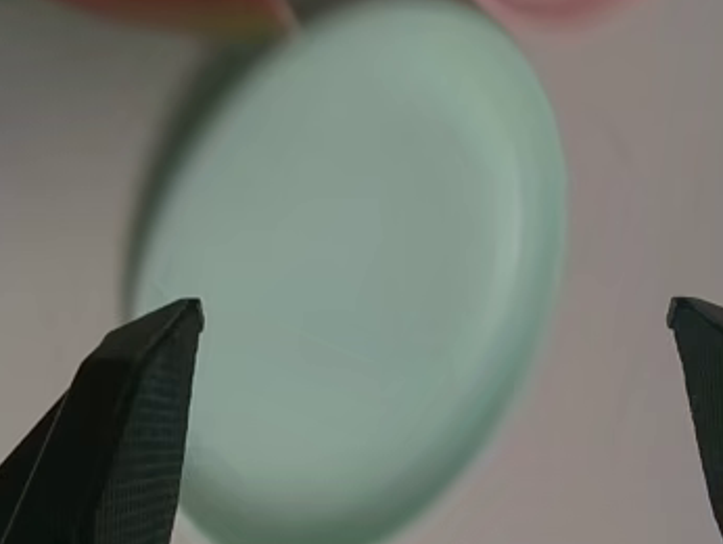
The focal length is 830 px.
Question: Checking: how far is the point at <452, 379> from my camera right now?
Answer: About 0.330 m

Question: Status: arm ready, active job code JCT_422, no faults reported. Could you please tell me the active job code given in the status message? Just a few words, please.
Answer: Job code JCT_422

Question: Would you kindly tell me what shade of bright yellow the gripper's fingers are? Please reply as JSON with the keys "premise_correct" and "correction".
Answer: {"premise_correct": false, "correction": "The gripper's fingers are black, not bright yellow."}

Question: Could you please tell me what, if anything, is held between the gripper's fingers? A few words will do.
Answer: Nothing; the gripper is open.

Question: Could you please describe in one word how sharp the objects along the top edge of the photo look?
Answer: Blurry

